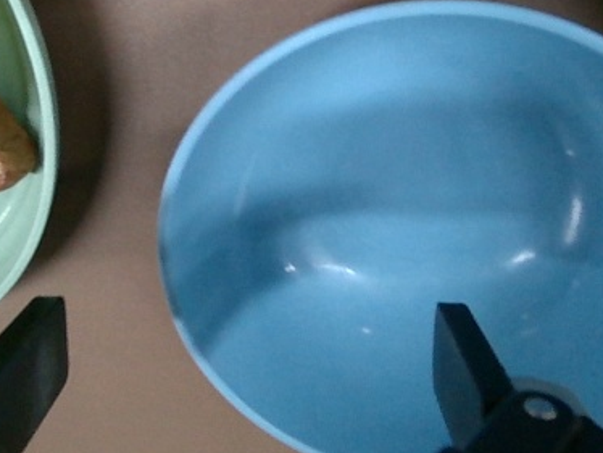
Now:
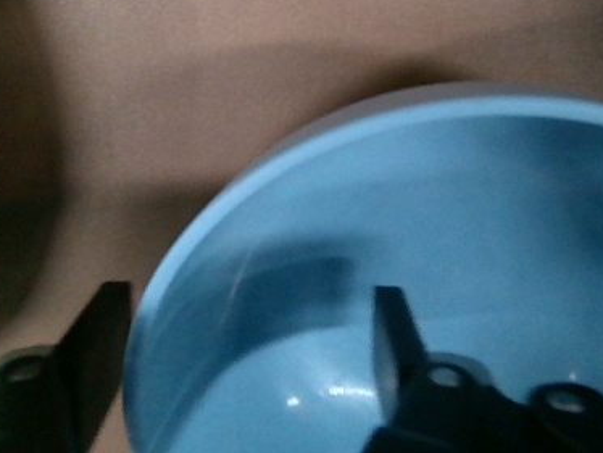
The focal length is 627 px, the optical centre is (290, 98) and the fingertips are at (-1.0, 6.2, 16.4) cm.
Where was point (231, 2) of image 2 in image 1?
out of view
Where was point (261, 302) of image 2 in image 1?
[271, 204]
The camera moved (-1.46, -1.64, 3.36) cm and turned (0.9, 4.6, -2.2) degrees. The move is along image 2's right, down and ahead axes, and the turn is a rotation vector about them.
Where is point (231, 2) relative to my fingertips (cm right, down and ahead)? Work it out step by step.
Same point in image 1: out of view, so can't triangulate
Depth by eye ≈ 14.6 cm
Right of the camera = (x − centre x) × depth ÷ focal length = (231 − 290) × 14.6 ÷ 627 = -1.4 cm
Down from the camera = (y − centre y) × depth ÷ focal length = (2 − 98) × 14.6 ÷ 627 = -2.2 cm
From the fingertips = (right, down, depth) − fingertips = (-1.4, -2.2, 14.6) − (-1.0, 6.2, 16.4) = (-0.4, -8.4, -1.8) cm
Would closing now pinch that exact spot? no
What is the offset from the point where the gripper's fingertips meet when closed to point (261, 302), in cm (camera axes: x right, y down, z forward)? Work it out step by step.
Same point in image 1: (271, 204)
Lens distortion: small
Without the rotation = (271, 204) rotated by (-0.9, -4.6, 2.2) degrees = (216, 213)
Shift in y = 213 − 302 = -89 px
Pixels from centre = 213 − 98 = 115 px
Depth = (focal length × move down − pixels from centre × move ahead) ÷ shift = (627 × (-1.64) − 115 × 3.36) ÷ (-89) = (-1028.28 − 386.4) ÷ (-89) = -1414.68 ÷ (-89) = 15.9 cm
Right of the camera = (x − centre x) × depth ÷ focal length = (261 − 290) × 15.9 ÷ 627 = -0.7 cm
Down from the camera = (y − centre y) × depth ÷ focal length = (302 − 98) × 15.9 ÷ 627 = 5.2 cm
From the fingertips = (right, down, depth) − fingertips = (-0.7, 5.2, 15.9) − (-1.0, 6.2, 16.4) = (0.3, -1.0, -0.5) cm
Would closing now pinch that exact spot? maybe
